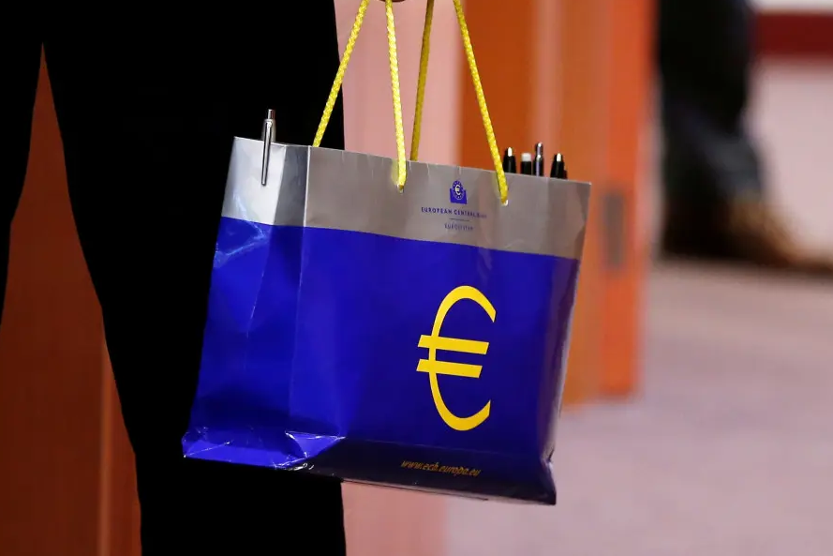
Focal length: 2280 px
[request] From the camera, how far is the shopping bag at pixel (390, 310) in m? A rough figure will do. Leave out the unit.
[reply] 1.6
